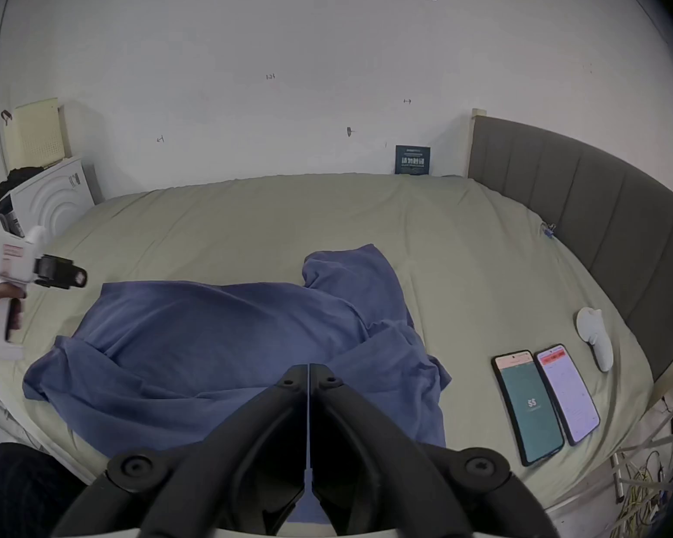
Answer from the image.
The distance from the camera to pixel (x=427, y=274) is 44 centimeters.
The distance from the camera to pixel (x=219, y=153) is 103 centimeters.
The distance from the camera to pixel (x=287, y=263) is 47 centimeters.
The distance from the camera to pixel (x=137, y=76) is 71 centimeters.
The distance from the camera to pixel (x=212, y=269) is 45 centimeters.
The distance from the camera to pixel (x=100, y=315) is 32 centimeters.
